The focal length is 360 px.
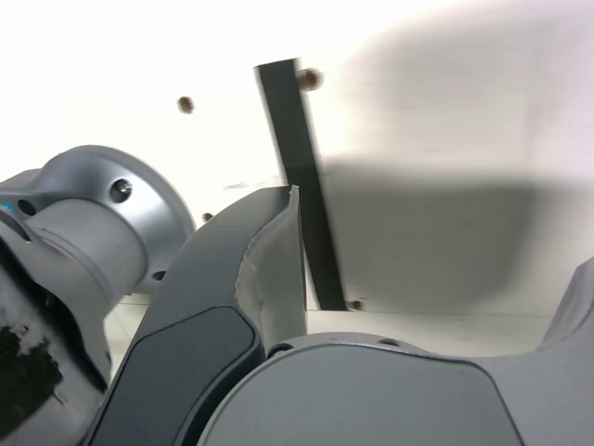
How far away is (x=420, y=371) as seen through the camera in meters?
0.056

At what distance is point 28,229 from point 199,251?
0.122 meters

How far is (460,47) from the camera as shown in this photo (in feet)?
0.455

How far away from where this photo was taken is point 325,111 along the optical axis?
0.165 m

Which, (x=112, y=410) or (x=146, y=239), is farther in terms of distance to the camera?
(x=146, y=239)

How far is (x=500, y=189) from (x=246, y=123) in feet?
0.404

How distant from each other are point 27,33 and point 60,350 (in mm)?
156

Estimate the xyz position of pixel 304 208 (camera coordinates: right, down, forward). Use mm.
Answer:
(6, -8, 196)

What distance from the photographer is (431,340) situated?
22.6cm

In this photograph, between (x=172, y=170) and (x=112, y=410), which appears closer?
(x=112, y=410)

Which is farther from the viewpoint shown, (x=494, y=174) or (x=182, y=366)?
(x=494, y=174)

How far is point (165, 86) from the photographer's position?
17.7 centimetres

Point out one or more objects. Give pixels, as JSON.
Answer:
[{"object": "tape strip", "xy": [302, 187]}]

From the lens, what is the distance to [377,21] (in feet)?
0.462

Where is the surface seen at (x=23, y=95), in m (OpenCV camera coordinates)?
(-0.151, -0.072, 0.201)

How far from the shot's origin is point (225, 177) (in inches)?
7.77

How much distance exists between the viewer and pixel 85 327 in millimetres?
171

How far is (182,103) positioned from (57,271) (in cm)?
9.8
